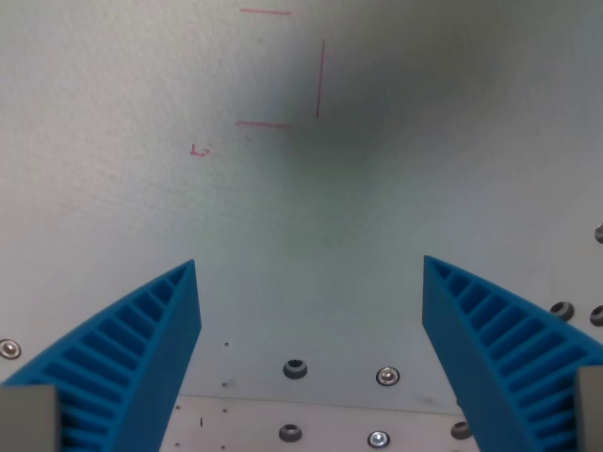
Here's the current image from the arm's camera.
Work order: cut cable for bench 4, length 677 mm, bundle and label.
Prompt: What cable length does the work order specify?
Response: 677 mm

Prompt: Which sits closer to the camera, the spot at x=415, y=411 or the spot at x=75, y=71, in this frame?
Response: the spot at x=75, y=71

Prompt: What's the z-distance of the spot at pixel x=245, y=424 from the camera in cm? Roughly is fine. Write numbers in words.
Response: forty-five centimetres

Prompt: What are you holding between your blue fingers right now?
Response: Nothing; the space between the fingers is empty.

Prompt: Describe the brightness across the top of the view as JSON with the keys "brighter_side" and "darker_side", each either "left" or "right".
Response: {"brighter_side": "left", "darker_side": "right"}

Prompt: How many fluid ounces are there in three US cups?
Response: 24 US fluid ounces

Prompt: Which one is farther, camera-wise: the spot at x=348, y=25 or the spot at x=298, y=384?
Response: the spot at x=298, y=384

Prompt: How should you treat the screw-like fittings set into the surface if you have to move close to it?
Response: Keep your fingertips clear of them and don't pull on them, since they appear to be fixed into the surface.

